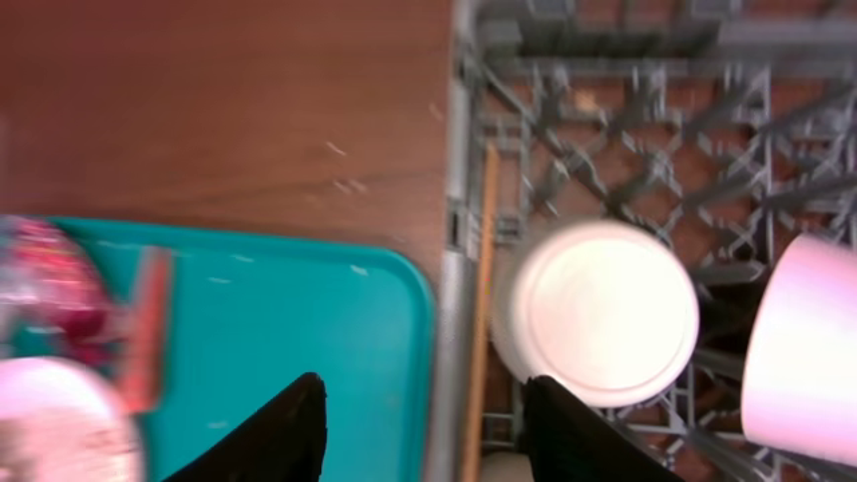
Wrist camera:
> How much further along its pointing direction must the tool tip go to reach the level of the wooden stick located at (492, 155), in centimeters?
25.5 centimeters.
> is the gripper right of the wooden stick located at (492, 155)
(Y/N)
N.
